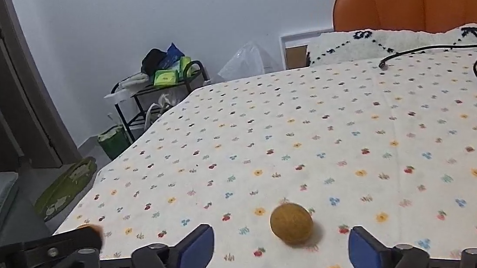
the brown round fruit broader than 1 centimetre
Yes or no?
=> yes
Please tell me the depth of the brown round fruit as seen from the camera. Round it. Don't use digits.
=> nineteen centimetres
